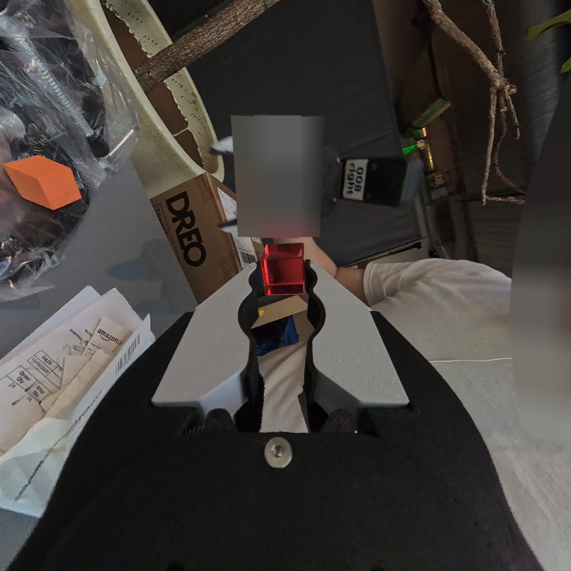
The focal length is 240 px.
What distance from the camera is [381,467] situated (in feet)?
0.156

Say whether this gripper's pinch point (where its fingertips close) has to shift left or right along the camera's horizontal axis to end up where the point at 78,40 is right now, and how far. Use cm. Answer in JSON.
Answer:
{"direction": "left", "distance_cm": 17.7}

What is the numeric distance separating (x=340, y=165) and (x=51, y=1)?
26.4cm

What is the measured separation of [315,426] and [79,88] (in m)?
0.371

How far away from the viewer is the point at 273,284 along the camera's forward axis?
0.143 meters

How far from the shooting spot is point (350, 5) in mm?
1408

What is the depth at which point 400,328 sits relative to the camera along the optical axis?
1.082 feet

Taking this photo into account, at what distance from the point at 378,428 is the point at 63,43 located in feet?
1.085

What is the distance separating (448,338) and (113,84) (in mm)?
462

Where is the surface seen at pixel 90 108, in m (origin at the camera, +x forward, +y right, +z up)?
(0.218, -0.178, 0.162)

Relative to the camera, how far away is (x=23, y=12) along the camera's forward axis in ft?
0.516

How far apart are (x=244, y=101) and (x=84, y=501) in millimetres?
2047

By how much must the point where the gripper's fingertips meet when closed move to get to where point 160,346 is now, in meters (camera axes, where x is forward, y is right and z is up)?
(-0.072, -0.041, -0.035)

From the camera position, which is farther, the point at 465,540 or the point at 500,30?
the point at 500,30

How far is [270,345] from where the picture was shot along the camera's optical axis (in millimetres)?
1874

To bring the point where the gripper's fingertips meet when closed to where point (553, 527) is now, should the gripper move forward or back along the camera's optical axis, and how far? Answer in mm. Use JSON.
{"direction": "forward", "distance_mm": 25}

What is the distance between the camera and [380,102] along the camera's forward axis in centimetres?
153.6

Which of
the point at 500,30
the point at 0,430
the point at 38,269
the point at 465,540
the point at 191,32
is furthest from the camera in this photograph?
the point at 500,30

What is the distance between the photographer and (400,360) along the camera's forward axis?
0.243 ft

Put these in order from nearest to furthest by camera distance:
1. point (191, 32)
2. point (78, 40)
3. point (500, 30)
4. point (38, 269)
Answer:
point (38, 269), point (78, 40), point (191, 32), point (500, 30)

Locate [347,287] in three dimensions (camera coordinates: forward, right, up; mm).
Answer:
(464, 121, -4)

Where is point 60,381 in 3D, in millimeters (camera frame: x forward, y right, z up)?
(172, -162, -69)

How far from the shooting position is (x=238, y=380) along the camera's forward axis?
0.069m

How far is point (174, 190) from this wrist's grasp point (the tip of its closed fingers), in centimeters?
37.4

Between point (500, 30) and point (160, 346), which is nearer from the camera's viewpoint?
point (160, 346)

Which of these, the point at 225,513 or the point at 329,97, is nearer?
the point at 225,513

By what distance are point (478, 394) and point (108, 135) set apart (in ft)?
1.562
